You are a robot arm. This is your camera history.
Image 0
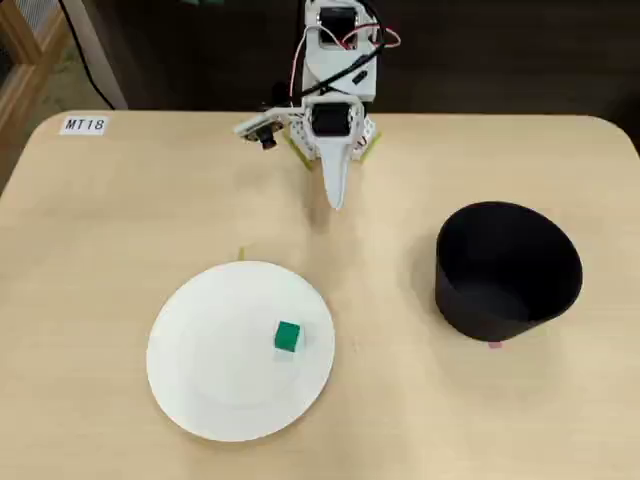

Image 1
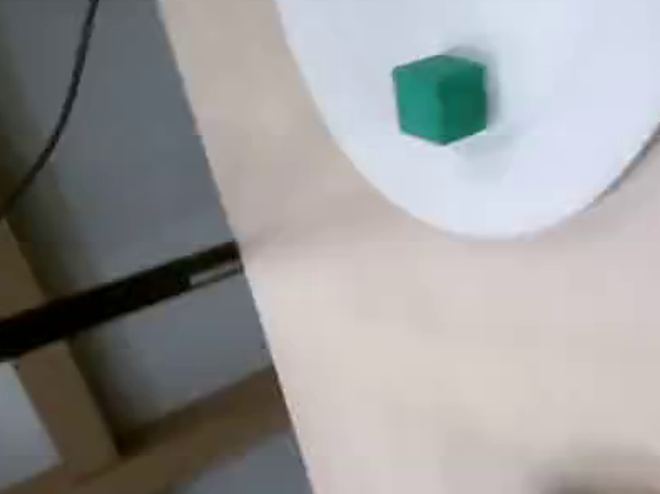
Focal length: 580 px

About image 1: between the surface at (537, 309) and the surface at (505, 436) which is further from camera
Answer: the surface at (505, 436)
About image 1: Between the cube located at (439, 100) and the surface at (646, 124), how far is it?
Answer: approx. 51 millimeters
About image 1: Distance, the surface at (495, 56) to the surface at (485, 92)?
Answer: approx. 9 millimeters
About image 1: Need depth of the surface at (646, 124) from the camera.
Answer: approx. 128 millimeters
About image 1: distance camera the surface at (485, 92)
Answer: approx. 166 millimeters
